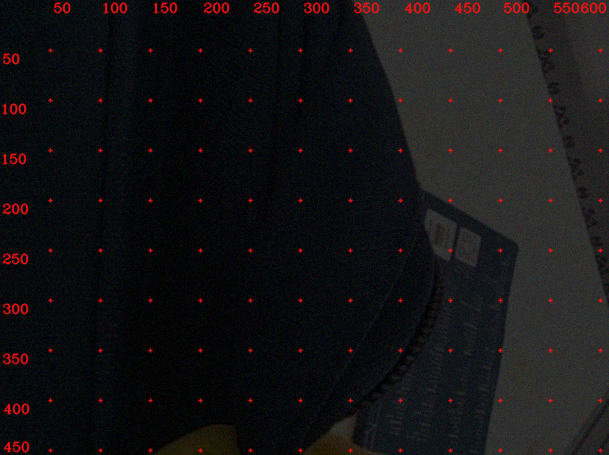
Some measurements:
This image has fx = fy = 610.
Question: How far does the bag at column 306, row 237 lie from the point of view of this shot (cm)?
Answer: 8.6

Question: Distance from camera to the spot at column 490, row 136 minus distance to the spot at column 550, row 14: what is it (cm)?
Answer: -10.6

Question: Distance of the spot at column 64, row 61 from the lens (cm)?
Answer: 10.3

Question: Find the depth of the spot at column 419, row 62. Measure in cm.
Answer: 46.0

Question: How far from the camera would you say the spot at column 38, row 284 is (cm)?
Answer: 9.5

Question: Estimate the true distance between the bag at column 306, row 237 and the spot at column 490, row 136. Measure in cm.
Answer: 46.1

